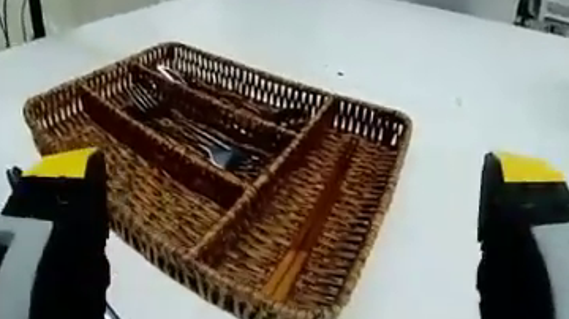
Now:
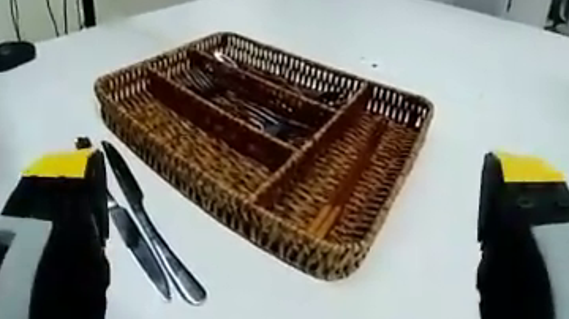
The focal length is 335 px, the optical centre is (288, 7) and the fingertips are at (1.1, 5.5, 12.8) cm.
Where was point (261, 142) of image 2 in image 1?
[207, 177]
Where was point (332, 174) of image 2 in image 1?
[295, 209]
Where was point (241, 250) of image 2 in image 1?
[190, 305]
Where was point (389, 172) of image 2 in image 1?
[364, 204]
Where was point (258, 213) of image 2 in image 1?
[201, 271]
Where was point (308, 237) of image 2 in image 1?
[266, 302]
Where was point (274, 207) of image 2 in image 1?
[225, 257]
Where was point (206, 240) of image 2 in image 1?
[149, 294]
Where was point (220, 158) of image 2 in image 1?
[162, 193]
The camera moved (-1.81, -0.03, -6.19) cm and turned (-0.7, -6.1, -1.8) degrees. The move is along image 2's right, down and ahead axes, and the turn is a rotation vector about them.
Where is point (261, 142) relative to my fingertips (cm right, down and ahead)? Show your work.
Same point in image 1: (207, 177)
Lens distortion: too large to triangulate
Depth by eye ≈ 31.8 cm
Right of the camera ≈ -2.7 cm
Down from the camera ≈ 13.7 cm
From the fingertips = (right, down, depth) − fingertips = (-2.7, 13.7, 31.8) − (1.1, 5.5, 12.8) = (-3.8, 8.2, 19.0) cm
Between the fingers? no
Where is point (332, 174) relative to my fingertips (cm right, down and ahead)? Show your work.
Same point in image 1: (295, 209)
Lens distortion: too large to triangulate
Depth by eye ≈ 31.6 cm
Right of the camera ≈ 4.6 cm
Down from the camera ≈ 17.4 cm
From the fingertips = (right, down, depth) − fingertips = (4.6, 17.4, 31.6) − (1.1, 5.5, 12.8) = (3.5, 11.9, 18.8) cm
Between the fingers? no
